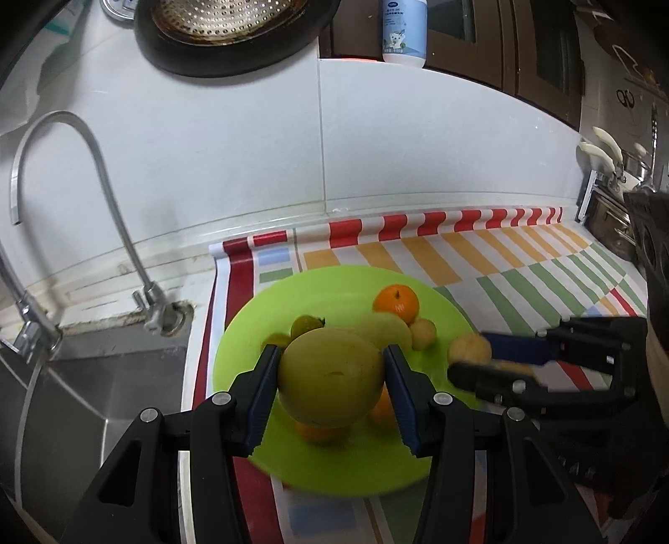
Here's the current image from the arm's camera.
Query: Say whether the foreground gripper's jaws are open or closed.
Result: The jaws are apart, with a gap between them.
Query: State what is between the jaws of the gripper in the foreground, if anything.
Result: A large, round yellow-green fruit is between the jaws.
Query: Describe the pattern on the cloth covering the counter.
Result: The cloth has multicoloured stripes, including red, orange and green ones, on a white background.
Query: is the small tan fruit at [423, 334] behind the big yellow-green fruit at [330, 377] depth-wise
(yes/no)
Result: Yes.
